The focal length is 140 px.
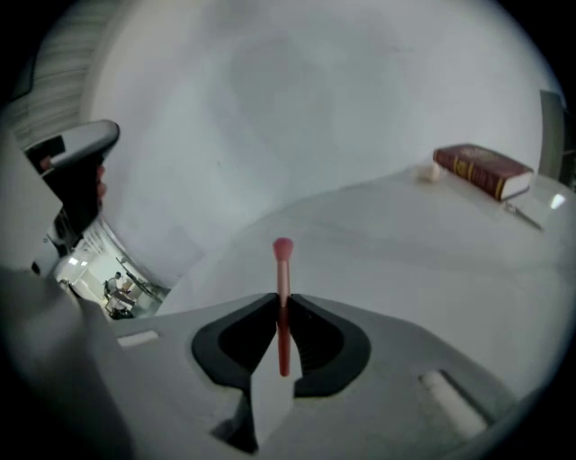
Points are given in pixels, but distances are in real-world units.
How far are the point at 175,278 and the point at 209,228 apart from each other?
122.9cm

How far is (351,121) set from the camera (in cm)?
24.8

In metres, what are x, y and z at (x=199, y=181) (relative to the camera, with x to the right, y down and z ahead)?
(-0.314, -0.164, 0.427)

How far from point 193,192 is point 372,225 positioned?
1.926 feet

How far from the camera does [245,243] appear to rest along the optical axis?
370mm

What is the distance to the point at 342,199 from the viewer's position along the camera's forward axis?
314 mm

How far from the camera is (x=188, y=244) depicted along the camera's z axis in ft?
2.312

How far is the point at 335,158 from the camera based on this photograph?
0.308 meters

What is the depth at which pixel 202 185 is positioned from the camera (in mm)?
435

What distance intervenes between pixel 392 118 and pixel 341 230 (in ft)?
0.977

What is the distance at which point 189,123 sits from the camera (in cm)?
30.4

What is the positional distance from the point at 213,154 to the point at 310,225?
35.9 centimetres

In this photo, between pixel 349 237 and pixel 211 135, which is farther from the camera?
pixel 211 135

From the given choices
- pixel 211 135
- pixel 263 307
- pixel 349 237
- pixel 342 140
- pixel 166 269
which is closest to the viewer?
pixel 263 307

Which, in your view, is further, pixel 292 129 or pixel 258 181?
pixel 258 181

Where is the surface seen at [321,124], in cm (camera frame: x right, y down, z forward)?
(8.1, -24.0, 26.7)

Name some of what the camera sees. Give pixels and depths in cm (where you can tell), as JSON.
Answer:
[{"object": "brush", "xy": [283, 261], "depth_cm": 11.3}, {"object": "book", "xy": [482, 171]}]

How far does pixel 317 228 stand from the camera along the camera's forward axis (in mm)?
281
